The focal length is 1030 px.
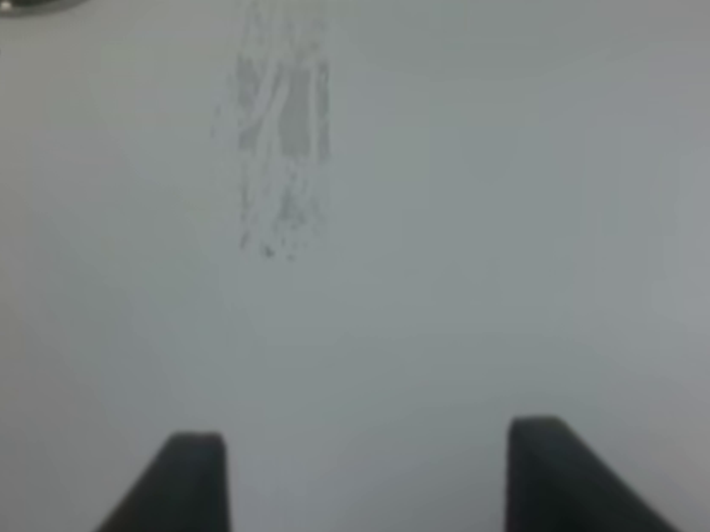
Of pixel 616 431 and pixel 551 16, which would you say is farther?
pixel 551 16

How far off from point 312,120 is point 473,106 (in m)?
0.08

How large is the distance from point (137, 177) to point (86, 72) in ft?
0.24

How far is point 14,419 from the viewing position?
0.38 m

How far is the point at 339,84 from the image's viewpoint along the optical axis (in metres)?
0.50

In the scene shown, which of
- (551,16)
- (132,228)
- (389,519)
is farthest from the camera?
(551,16)

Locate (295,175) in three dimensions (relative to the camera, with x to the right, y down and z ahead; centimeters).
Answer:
(-2.7, -4.1, 46.0)

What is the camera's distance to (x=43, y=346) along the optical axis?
1.301 ft

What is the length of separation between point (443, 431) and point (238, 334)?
88 millimetres

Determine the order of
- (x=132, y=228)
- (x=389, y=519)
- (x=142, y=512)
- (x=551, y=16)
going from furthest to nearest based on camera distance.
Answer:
(x=551, y=16) → (x=132, y=228) → (x=389, y=519) → (x=142, y=512)

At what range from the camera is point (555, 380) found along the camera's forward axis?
0.41m

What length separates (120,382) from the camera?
1.280 ft

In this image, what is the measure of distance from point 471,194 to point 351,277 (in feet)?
0.24

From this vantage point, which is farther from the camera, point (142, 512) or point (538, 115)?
point (538, 115)

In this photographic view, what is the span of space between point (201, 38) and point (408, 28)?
4.19 inches

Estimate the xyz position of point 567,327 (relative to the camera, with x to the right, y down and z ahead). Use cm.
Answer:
(8.6, 2.5, 42.3)

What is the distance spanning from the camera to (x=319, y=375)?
399 mm

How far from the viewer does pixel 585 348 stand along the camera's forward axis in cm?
41.7

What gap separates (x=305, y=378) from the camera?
0.40m

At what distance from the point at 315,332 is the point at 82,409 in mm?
94

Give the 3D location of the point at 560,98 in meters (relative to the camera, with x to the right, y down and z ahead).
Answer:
(0.100, -0.082, 0.505)

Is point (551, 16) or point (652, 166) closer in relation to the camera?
point (652, 166)

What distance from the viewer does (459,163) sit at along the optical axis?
0.47 meters
